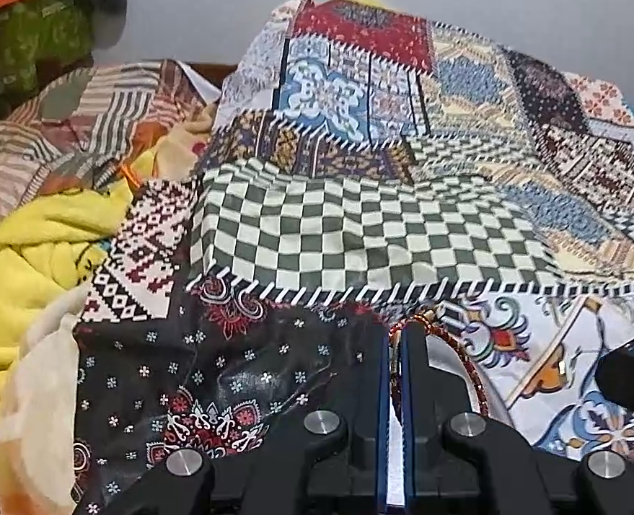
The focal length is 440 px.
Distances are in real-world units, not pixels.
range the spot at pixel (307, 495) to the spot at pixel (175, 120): 91.2 centimeters
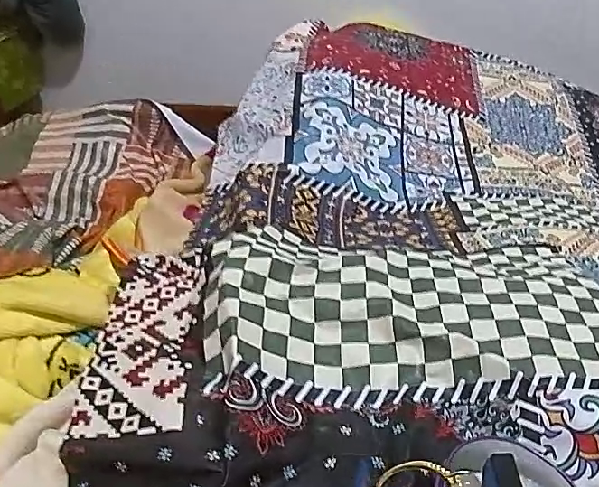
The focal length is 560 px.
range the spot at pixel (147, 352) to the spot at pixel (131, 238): 27.9 centimeters
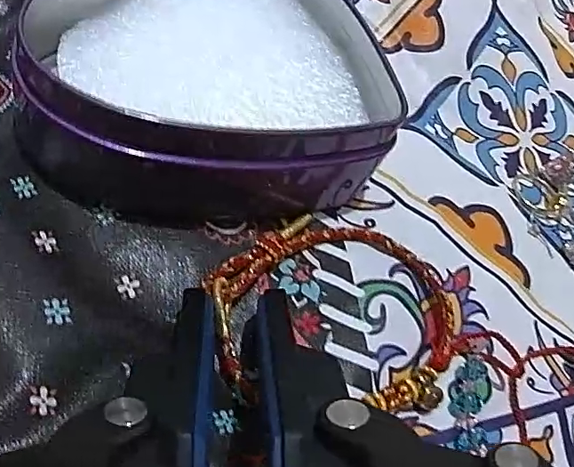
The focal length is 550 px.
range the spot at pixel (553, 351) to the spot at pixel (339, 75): 10.7 centimeters
